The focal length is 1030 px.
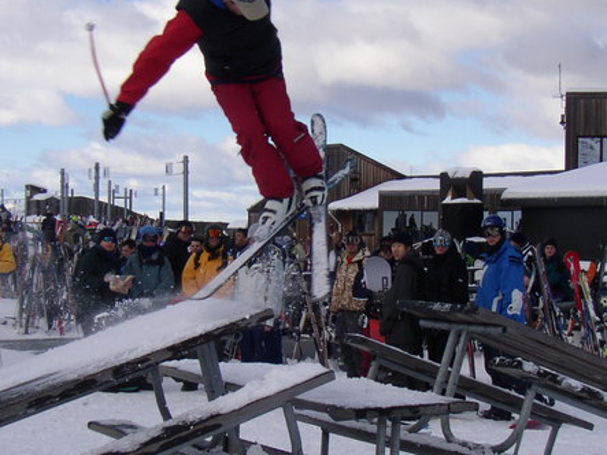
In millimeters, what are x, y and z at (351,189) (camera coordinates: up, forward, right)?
(1747, 48325, 2236)

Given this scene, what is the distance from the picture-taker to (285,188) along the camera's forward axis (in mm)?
6070

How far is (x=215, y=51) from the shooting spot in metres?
5.50

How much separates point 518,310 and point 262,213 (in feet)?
10.8

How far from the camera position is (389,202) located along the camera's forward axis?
38.1 meters

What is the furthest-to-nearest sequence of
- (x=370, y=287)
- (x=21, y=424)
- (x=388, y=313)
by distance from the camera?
(x=370, y=287) → (x=388, y=313) → (x=21, y=424)

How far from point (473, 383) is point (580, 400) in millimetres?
965

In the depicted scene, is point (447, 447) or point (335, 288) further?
point (335, 288)

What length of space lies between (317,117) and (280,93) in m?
1.13

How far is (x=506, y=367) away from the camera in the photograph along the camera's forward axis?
5.34m

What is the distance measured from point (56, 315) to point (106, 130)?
12.3 m

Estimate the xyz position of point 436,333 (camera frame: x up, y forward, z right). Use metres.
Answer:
(-0.96, 9.28, 1.20)

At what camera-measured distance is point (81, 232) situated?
19556 mm

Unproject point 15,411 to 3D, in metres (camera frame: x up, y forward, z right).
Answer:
(-0.63, 3.52, -0.98)

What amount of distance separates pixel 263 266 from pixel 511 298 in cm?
218

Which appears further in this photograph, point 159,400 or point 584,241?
point 584,241

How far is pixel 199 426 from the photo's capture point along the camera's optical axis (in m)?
3.67

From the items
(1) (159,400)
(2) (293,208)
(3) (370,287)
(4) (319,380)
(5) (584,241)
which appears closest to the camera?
(4) (319,380)

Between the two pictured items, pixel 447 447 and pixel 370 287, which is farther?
pixel 370 287

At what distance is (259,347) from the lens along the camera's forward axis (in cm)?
1063

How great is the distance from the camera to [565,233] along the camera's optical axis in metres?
25.8

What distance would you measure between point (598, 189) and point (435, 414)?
2186 cm

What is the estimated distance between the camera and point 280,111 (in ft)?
18.8
